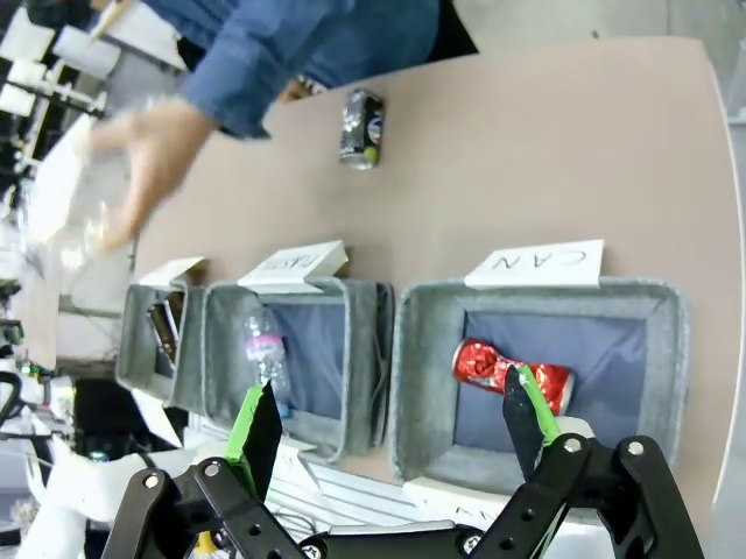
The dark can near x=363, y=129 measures 2.4 inches across.
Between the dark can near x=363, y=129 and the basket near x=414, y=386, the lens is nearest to the basket.
